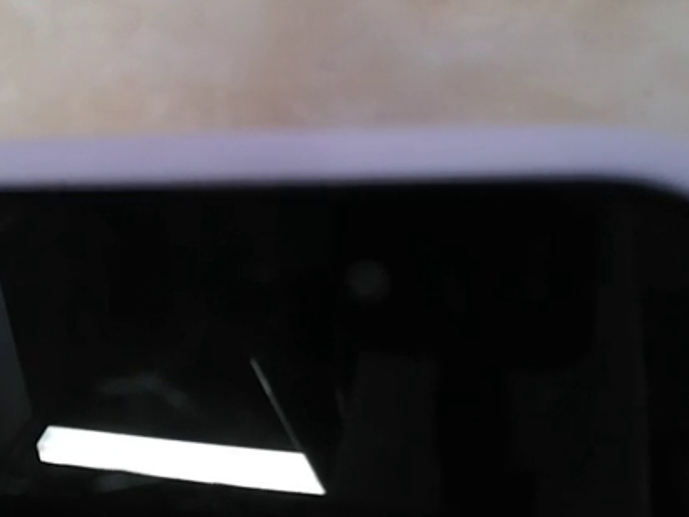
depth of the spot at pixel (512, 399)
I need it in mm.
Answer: 107 mm
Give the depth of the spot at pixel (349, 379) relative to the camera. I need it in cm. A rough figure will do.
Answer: 11 cm
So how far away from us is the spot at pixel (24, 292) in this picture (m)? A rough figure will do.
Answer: 0.12 m
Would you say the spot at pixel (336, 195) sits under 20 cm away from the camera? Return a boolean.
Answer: True
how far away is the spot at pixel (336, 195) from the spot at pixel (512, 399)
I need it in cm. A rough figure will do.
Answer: 4 cm
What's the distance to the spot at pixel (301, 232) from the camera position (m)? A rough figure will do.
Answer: 0.11 m
